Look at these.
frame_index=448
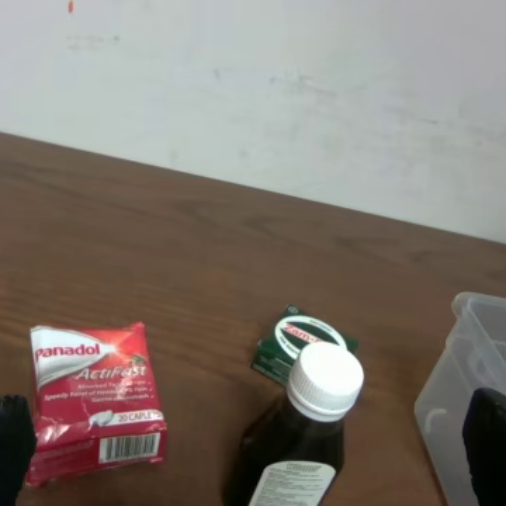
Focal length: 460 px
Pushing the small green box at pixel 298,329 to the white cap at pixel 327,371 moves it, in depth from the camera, closer
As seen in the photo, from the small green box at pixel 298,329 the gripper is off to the left.
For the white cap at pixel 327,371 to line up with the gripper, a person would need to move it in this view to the left.
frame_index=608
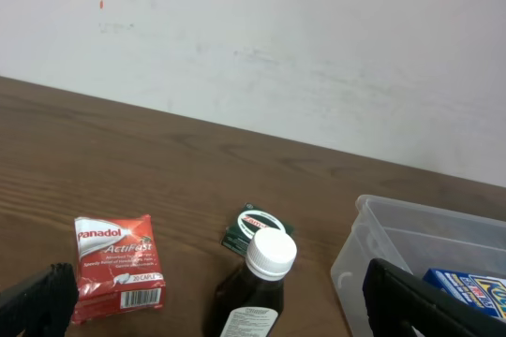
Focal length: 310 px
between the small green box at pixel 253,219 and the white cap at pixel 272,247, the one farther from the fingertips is the small green box.
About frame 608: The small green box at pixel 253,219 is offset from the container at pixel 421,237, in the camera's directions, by 6.7 in left, 0.5 in up and 1.4 in forward.
